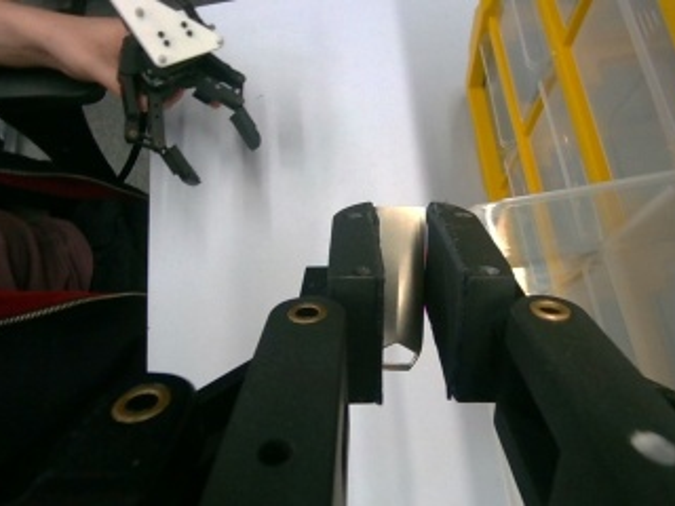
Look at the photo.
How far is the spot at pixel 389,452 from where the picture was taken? 40 cm
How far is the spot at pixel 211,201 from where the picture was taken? 51 cm
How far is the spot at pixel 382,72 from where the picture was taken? 53 cm
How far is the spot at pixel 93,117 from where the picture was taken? 142 cm
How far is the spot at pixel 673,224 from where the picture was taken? 16 cm
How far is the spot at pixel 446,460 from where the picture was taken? 40 cm
